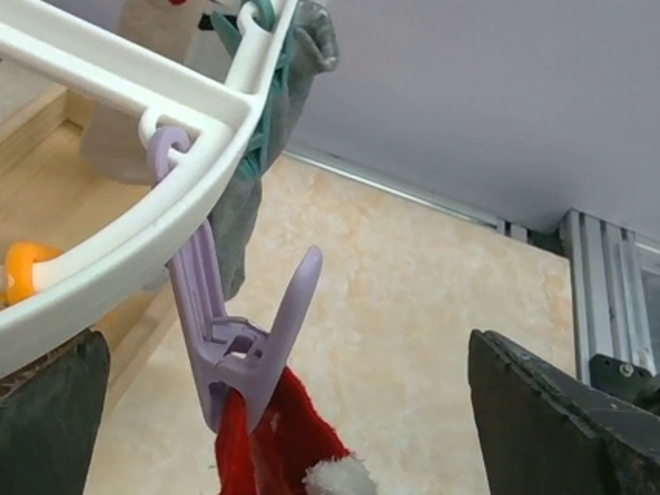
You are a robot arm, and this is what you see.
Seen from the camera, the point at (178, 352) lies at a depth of 589 millimetres.
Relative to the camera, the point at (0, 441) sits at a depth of 92 millimetres.
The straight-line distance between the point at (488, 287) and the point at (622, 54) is 279 millimetres.
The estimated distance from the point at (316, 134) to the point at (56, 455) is 757 millimetres.
